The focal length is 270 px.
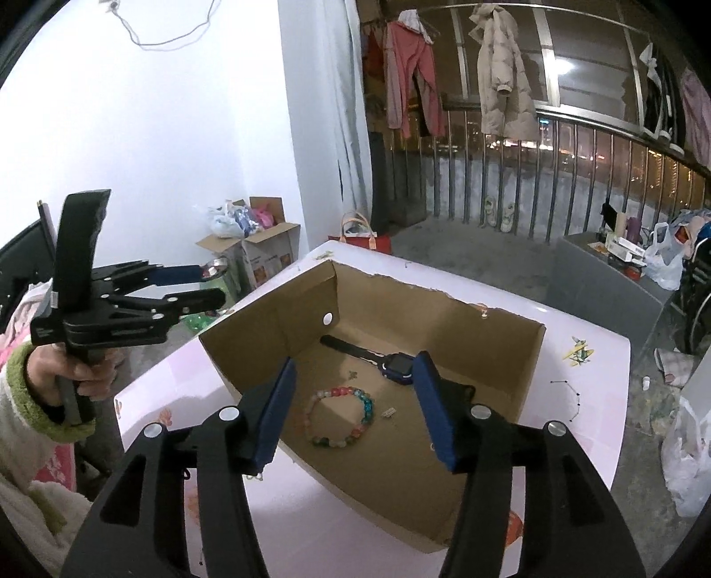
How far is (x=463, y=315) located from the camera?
0.938ft

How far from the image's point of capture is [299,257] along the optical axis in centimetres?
153.2

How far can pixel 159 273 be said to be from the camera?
0.712 feet

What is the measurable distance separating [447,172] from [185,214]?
201.9cm

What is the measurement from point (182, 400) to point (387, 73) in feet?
6.306

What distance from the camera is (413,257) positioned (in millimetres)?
1743

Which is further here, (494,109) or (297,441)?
(494,109)

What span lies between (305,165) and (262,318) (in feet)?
3.693

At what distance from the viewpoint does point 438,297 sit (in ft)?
0.979

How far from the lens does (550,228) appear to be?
1.648 m

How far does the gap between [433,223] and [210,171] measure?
177.4 centimetres

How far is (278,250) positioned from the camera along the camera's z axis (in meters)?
1.484

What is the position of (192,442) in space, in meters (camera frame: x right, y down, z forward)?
(-0.048, 0.044, 0.063)

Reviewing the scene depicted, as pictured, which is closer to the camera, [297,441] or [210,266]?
[297,441]

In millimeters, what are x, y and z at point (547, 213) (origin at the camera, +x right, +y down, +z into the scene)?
(1477, -620, 1619)

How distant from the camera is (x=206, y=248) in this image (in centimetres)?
131.2

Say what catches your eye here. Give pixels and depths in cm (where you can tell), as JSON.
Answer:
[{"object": "black smartwatch", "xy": [396, 365], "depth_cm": 33.9}, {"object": "coloured bead bracelet", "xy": [340, 416]}, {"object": "open cardboard box", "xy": [267, 329], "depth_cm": 34.2}]

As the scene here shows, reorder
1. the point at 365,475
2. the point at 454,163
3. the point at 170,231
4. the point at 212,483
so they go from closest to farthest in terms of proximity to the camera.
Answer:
the point at 212,483, the point at 365,475, the point at 170,231, the point at 454,163
